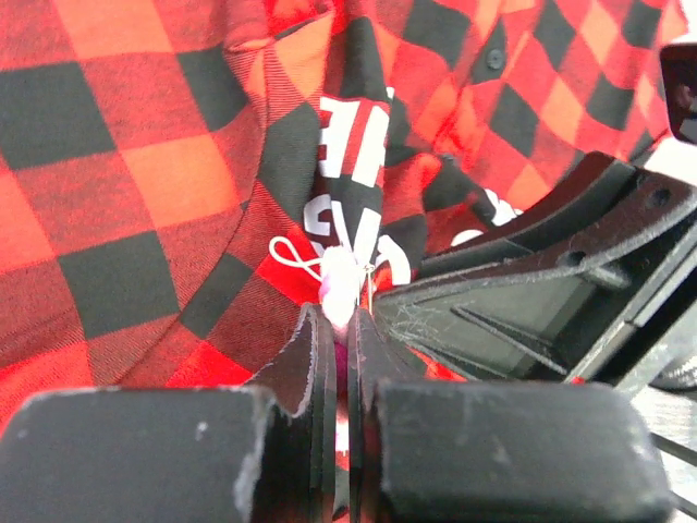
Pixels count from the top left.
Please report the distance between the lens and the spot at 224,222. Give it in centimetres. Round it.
approx. 20 cm
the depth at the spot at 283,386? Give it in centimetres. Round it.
approx. 8 cm
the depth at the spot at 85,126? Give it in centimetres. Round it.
approx. 17 cm
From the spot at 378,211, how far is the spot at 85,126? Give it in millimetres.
approx. 124 mm
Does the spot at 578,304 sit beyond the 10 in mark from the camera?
no
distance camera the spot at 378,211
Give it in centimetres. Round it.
approx. 18 cm
